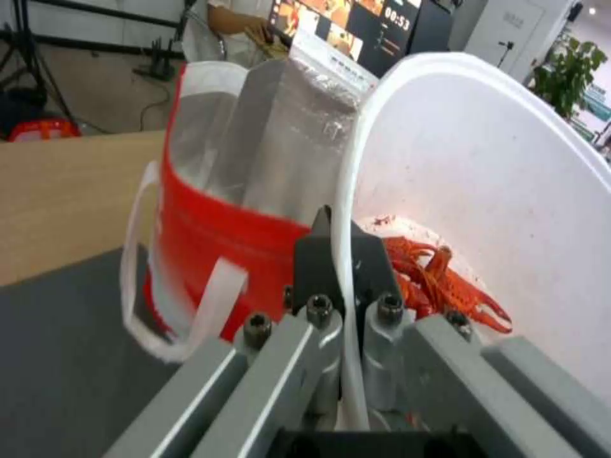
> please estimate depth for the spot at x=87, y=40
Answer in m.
2.46 metres.
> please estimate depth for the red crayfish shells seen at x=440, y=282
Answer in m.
0.21 metres.
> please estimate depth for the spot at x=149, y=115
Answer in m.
2.32 metres.
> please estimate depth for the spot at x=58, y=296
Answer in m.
0.43 metres.
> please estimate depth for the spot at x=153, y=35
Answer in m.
2.79 metres.
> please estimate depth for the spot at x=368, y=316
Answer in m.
0.10 metres.
